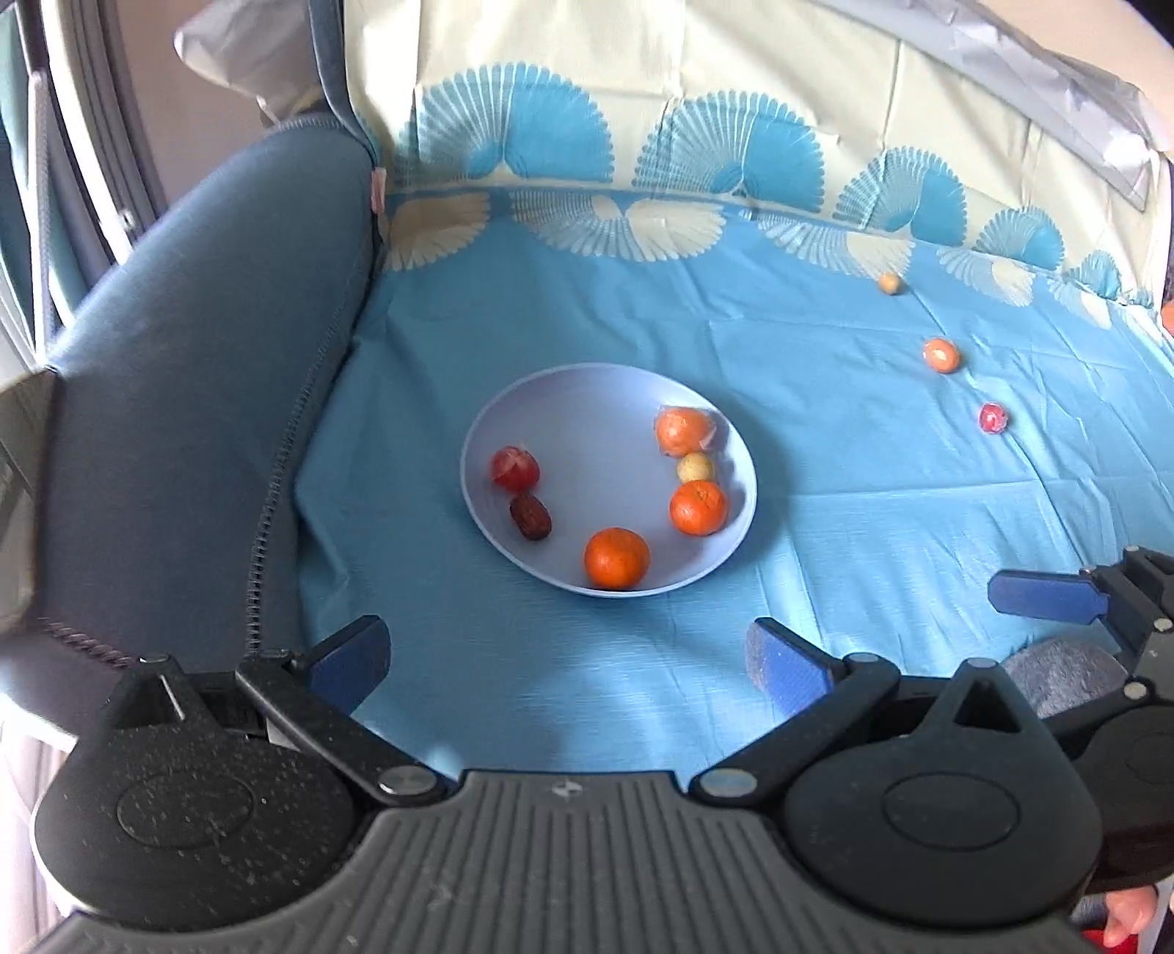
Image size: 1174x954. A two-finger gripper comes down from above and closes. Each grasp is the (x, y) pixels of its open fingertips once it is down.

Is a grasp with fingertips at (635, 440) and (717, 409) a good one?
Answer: Yes

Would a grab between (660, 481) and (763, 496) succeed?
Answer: Yes

